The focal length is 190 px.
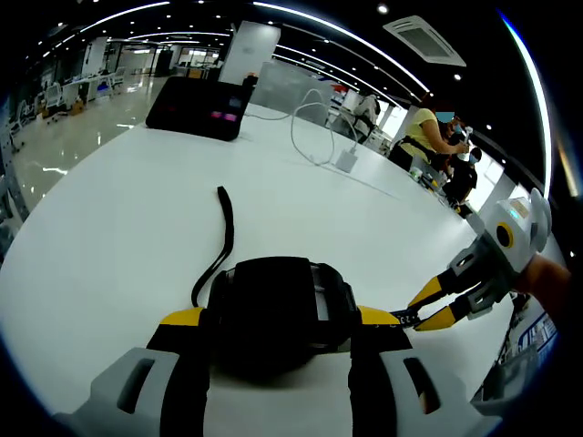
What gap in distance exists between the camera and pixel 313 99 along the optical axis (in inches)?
38.21

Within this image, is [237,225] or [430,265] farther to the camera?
[430,265]

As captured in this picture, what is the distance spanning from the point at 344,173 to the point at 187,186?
1.310ft

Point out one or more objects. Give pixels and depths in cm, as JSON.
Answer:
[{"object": "case", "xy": [278, 310], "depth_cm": 7.5}, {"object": "adapter", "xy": [345, 160], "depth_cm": 47.4}]

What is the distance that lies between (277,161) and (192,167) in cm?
18.1

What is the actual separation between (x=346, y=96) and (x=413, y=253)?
21.564 ft

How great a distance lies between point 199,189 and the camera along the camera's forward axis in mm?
244

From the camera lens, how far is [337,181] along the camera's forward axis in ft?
1.413

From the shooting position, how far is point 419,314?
207mm

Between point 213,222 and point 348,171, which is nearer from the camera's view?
point 213,222

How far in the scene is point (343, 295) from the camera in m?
0.091

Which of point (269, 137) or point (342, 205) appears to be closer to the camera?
point (342, 205)

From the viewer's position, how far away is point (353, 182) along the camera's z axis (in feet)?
1.556

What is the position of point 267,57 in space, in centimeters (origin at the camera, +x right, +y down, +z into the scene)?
(-42.8, -394.0, 340.3)

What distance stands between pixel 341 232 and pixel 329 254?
0.058m

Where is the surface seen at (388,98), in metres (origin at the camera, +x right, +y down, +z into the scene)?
(3.472, -4.086, 4.805)

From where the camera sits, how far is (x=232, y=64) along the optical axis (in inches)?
133.46

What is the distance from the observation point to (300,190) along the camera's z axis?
1.092ft
